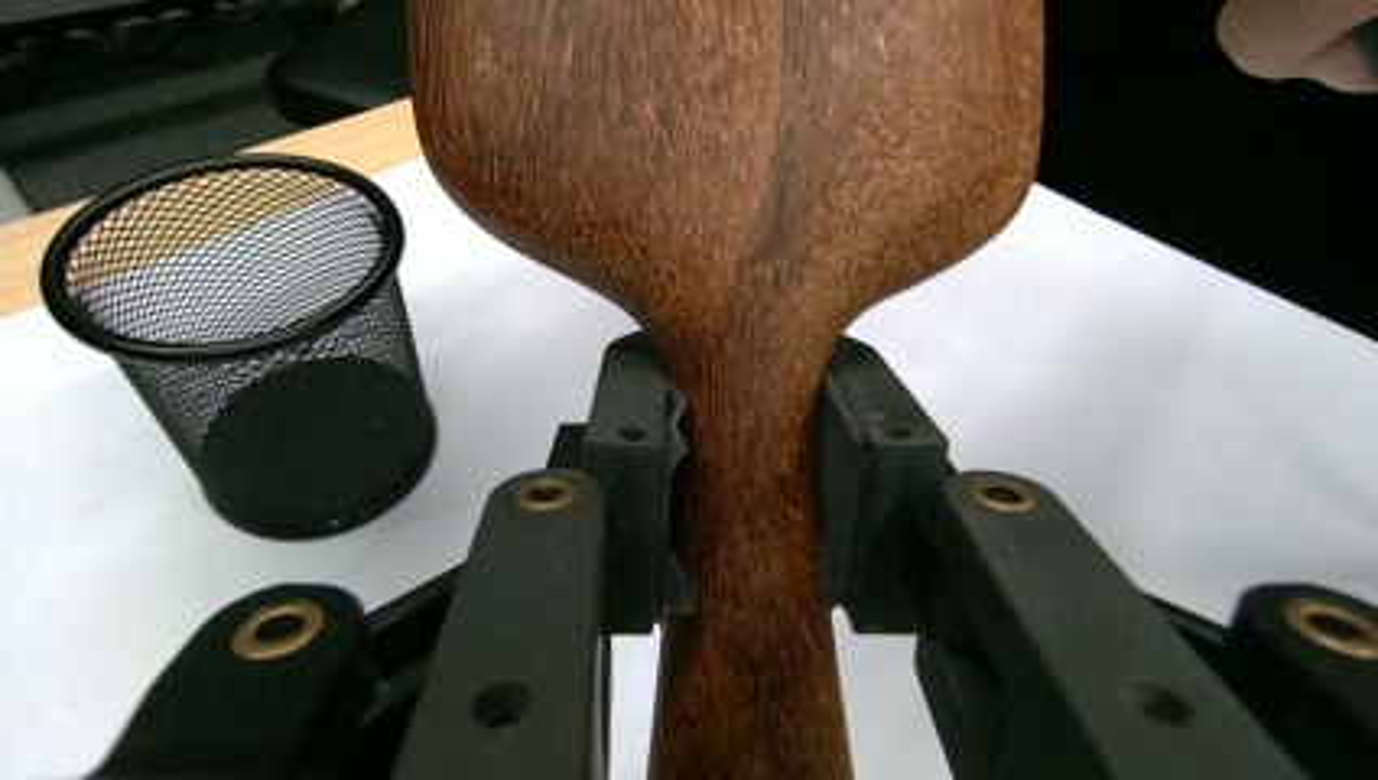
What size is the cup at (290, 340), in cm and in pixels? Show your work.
Actual size ≈ 12.6 cm
Edges: (152, 176), (414, 487)
Size in pixels = √((414 − 152)² + (487 − 176)²) = 407 px
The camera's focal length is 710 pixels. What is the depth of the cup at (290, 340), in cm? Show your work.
Depth = focal length × actual size ÷ size in pixels = 710 × 12.6 ÷ 407 = 22.0 cm
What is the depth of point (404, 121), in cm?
45.9
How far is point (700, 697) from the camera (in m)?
0.086
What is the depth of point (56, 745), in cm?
19.4
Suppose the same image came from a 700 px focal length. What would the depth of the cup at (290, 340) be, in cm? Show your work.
Depth = focal length × actual size ÷ size in pixels = 700 × 12.6 ÷ 407 = 21.7 cm
